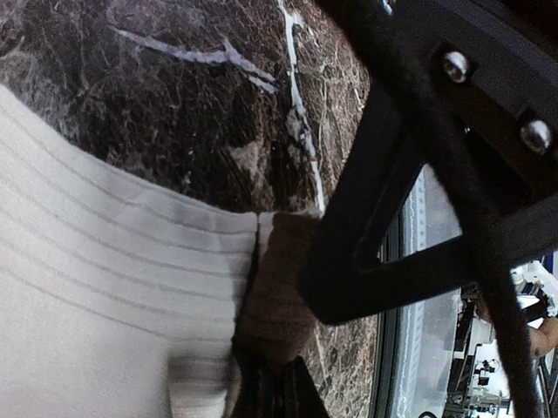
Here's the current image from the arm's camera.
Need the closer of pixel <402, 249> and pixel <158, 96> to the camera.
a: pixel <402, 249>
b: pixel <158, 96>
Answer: b
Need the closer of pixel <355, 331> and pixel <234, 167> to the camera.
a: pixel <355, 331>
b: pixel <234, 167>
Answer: b
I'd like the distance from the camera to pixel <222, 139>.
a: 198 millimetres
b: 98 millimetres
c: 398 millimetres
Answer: b
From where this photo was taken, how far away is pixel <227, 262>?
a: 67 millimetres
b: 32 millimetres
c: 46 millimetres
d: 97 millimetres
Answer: d
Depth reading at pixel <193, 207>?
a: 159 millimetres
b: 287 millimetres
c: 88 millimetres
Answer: c
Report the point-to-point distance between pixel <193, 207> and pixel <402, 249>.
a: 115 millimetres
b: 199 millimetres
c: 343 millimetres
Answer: b
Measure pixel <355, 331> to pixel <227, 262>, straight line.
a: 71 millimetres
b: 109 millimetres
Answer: b
